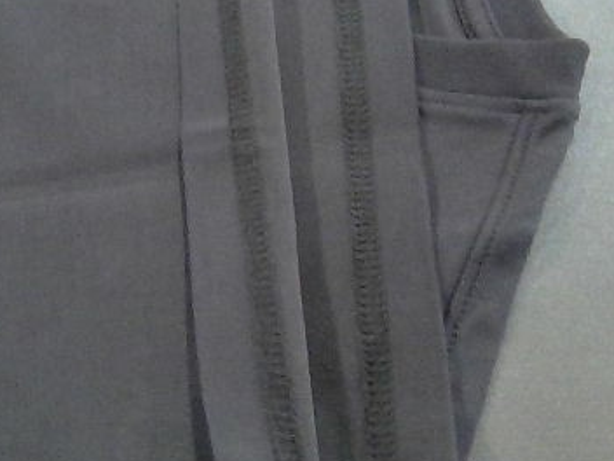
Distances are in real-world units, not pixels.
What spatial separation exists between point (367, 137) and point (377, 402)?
7.4cm

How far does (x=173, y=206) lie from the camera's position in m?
0.222

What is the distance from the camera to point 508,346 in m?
0.206

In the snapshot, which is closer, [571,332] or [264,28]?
[571,332]

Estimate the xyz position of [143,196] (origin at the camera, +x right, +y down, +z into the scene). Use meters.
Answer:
(-0.045, -0.009, 0.223)

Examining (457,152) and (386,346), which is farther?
(457,152)

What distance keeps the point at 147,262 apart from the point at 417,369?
0.076 meters

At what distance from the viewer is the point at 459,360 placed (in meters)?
0.203

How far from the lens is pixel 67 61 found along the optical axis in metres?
0.241

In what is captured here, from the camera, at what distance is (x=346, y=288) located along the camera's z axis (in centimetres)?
21.0

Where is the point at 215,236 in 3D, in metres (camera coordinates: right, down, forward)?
(-0.025, 0.002, 0.216)

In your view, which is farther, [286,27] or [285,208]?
[286,27]

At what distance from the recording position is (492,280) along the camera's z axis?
210 millimetres

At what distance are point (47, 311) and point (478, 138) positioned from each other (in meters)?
0.126

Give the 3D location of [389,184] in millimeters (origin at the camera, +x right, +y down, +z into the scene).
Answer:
(22, -13, 221)

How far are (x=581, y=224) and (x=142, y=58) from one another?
0.441 feet

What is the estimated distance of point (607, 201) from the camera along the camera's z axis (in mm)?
221

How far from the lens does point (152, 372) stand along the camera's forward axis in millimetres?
204

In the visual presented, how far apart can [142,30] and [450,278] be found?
11.9cm

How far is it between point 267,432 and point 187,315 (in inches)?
1.48

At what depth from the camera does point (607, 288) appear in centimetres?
21.1
